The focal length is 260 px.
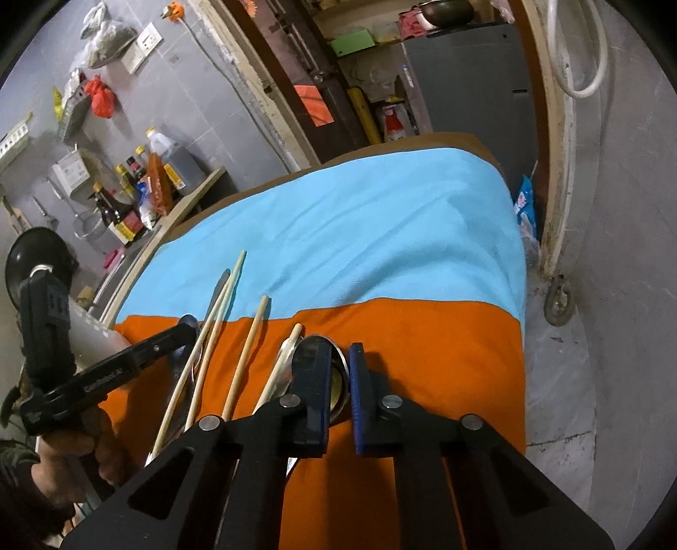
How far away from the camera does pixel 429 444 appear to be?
0.194 ft

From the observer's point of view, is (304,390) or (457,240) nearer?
(304,390)

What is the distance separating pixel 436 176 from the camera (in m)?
0.174

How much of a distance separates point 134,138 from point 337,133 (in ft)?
3.367

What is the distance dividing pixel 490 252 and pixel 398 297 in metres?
0.064

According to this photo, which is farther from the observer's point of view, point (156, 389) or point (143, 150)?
point (143, 150)

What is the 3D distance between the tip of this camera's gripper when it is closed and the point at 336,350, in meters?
0.011

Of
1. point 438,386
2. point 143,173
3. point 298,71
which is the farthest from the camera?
point 298,71

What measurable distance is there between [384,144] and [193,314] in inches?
9.75

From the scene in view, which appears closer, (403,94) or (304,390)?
(304,390)

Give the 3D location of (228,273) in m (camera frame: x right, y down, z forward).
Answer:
(-0.103, -0.008, 0.234)

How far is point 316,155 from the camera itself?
2.218ft

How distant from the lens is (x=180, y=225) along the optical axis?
39.1 cm

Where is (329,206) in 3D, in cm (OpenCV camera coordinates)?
(-0.5, -6.2, 20.6)

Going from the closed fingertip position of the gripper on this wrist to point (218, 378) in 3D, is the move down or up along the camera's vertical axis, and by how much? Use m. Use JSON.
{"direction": "down", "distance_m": 0.031}

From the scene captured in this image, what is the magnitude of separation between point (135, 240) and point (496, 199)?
3.164 ft

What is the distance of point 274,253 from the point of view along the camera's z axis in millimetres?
210

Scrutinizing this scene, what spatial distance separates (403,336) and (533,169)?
1088mm

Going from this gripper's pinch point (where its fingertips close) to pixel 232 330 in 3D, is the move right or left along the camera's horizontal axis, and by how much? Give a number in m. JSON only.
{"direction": "left", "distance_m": 0.079}

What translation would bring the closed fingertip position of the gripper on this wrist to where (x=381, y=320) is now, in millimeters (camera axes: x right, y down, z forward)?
(24, -16, 12)

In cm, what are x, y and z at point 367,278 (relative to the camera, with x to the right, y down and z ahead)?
(1.9, -0.3, 15.5)

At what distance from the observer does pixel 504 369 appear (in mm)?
103

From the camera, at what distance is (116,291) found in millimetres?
451

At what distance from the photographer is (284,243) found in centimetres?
20.9

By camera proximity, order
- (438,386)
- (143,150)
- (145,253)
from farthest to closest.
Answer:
(143,150)
(145,253)
(438,386)

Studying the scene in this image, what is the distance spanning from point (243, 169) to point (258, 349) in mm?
669

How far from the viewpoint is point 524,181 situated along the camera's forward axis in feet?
2.528
